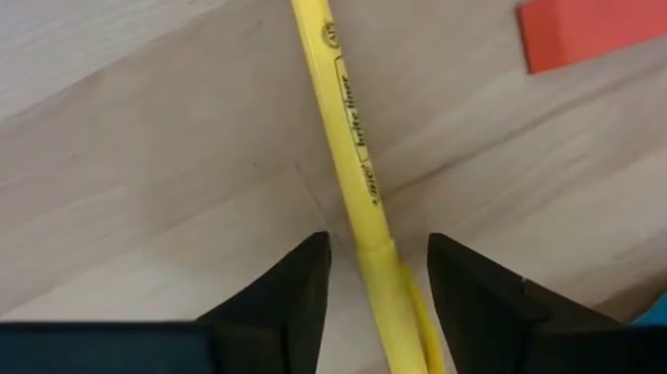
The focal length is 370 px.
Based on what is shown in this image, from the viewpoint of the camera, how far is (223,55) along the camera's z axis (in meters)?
0.09

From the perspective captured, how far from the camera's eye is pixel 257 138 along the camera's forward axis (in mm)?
95

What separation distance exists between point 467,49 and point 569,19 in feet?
0.09

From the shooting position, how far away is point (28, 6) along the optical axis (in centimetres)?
8.8

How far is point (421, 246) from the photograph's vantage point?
0.335 ft

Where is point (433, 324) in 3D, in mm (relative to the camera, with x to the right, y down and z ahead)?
(30, 41, 107)

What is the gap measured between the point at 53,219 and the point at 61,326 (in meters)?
0.08

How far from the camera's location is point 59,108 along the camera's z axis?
9.2 centimetres

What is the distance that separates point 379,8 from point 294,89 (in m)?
0.03

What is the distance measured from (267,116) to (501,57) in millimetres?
63

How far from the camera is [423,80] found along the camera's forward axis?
0.09m

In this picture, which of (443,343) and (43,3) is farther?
(443,343)

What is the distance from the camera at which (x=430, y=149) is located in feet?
0.32

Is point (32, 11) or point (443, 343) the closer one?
point (32, 11)

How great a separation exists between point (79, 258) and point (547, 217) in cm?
13.1

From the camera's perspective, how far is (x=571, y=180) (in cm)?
10.0

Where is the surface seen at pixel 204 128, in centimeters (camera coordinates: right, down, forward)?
(-3.3, -1.5, 9.4)

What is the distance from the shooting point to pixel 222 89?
0.303ft

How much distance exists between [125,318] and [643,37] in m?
0.16

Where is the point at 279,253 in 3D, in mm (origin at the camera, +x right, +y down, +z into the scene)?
(-15, 18, 101)
